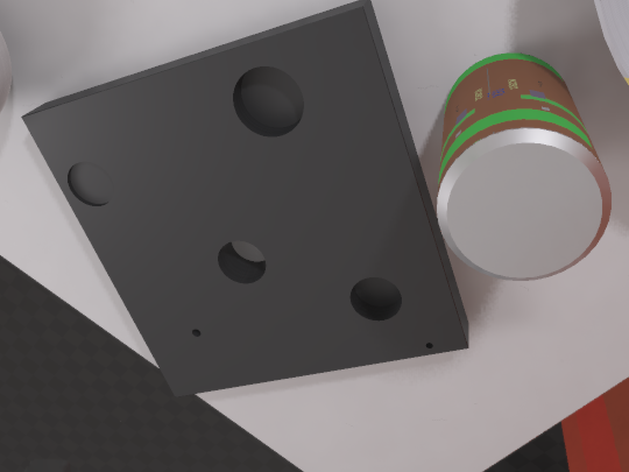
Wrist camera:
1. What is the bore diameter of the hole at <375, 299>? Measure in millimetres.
31
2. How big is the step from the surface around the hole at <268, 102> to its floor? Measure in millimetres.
15
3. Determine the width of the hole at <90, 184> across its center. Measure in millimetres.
29
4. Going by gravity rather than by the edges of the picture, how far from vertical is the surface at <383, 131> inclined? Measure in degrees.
90
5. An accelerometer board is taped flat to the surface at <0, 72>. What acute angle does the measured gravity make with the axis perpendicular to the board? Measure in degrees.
84
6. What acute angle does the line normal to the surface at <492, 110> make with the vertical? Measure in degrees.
90
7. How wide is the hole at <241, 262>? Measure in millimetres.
30
